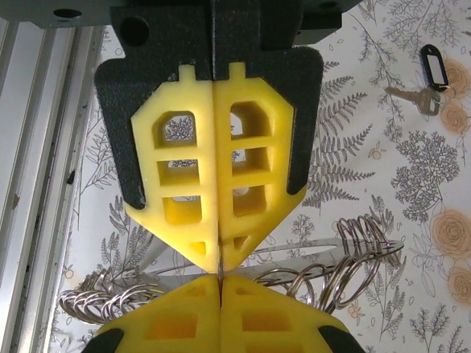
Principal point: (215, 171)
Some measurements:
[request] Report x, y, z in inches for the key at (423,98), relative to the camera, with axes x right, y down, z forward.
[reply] (7.6, -2.6, 11.3)
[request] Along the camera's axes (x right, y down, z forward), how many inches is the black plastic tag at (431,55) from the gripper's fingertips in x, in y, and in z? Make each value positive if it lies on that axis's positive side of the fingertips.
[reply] (8.0, -5.7, 7.9)
